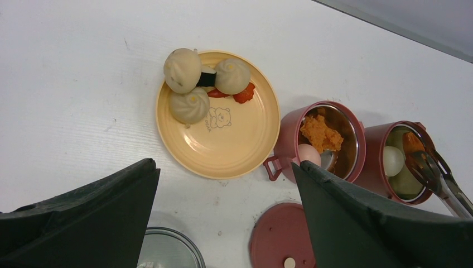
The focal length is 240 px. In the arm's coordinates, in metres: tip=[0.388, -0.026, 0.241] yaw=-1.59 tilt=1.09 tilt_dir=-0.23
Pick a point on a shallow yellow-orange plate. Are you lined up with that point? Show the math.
Shallow yellow-orange plate: at (221, 148)
Spot straight below the gripper: (175, 170)
Error right in the picture: about 0.069 m
Error up in the picture: about 0.037 m
Picture right, in the arm's axes = (cos(yaw), sin(yaw)) = (cos(-1.59), sin(-1.59)) = (-0.019, -1.000)
Picture up, in the arm's axes = (-sin(yaw), cos(yaw)) = (1.000, -0.019)
Move = error right * picture right + error up * picture up = 0.069 * (-0.019, -1.000) + 0.037 * (1.000, -0.019) = (0.036, -0.070) m
Goal = tip + move = (0.388, -0.026) + (0.036, -0.070) = (0.424, -0.096) m
Distance to move = sqrt(0.036^2 + (-0.070)^2) = 0.079 m
Lined up (within 0.02 m)? 0.079 >= 0.02, so no
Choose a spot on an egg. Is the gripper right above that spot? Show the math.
Egg: at (393, 156)
Spot straight below the gripper: (175, 170)
Error right in the picture: about 0.372 m
Error up in the picture: about 0.031 m
Picture right, in the arm's axes = (cos(yaw), sin(yaw)) = (cos(-1.59), sin(-1.59)) = (-0.019, -1.000)
Picture up, in the arm's axes = (-sin(yaw), cos(yaw)) = (1.000, -0.019)
Move = error right * picture right + error up * picture up = 0.372 * (-0.019, -1.000) + 0.031 * (1.000, -0.019) = (0.024, -0.373) m
Goal = tip + move = (0.388, -0.026) + (0.024, -0.373) = (0.412, -0.399) m
Distance to move = sqrt(0.024^2 + (-0.373)^2) = 0.374 m
Lined up (within 0.02 m)? 0.374 >= 0.02, so no
